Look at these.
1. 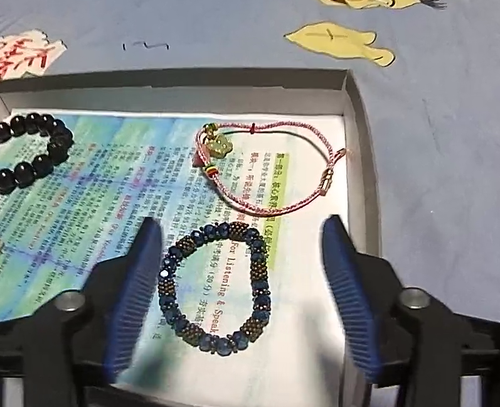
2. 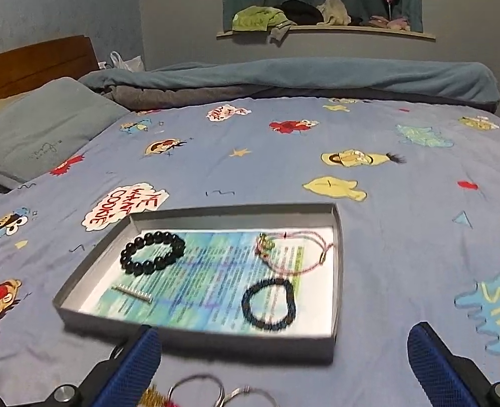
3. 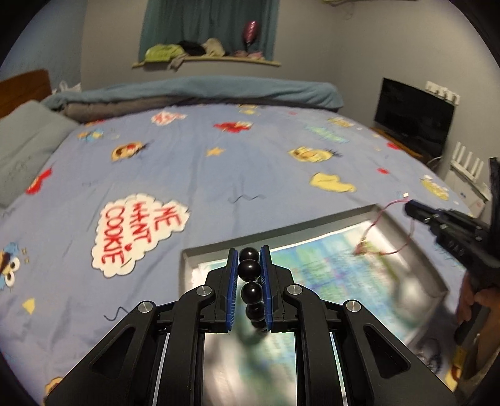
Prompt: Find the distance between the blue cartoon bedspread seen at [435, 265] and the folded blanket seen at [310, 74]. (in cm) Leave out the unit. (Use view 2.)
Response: 100.3

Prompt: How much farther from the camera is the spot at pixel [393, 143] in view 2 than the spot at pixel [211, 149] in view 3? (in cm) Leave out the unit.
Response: 16.6

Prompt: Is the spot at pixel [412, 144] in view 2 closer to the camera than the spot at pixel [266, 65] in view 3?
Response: yep

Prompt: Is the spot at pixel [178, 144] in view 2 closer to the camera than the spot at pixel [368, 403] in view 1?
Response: nope

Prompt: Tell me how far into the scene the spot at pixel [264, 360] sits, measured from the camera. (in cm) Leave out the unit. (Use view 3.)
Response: 13.2

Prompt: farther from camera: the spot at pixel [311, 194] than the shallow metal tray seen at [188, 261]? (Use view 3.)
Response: yep

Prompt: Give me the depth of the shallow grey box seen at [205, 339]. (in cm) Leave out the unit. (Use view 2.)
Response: 22.1

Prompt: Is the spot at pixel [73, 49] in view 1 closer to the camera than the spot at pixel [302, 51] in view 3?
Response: yep

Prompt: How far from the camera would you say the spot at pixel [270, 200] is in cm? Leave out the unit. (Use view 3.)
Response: 30.9

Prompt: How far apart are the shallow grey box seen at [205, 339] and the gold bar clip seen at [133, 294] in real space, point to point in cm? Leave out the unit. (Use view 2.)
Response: 13.5

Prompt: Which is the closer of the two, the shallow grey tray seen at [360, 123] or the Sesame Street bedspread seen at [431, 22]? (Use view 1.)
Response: shallow grey tray

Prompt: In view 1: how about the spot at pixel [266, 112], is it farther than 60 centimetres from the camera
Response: nope

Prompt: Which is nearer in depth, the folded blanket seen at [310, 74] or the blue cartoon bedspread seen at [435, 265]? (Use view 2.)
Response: blue cartoon bedspread

